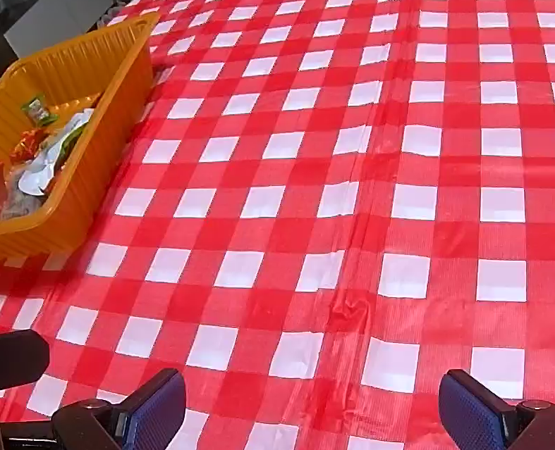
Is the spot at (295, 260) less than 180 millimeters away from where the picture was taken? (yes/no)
No.

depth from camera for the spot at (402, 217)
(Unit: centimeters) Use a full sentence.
The spot at (402, 217) has a depth from the camera of 32.4 centimeters.

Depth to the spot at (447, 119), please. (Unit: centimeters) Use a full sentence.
The depth of the spot at (447, 119) is 36.5 centimeters.

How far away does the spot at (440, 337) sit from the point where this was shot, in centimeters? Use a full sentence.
The estimated depth of the spot at (440, 337) from the camera is 26.8 centimeters.

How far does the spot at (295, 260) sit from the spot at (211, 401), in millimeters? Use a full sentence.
The Euclidean distance from the spot at (211, 401) to the spot at (295, 260) measures 102 millimeters.

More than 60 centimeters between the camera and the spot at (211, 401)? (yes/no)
No.

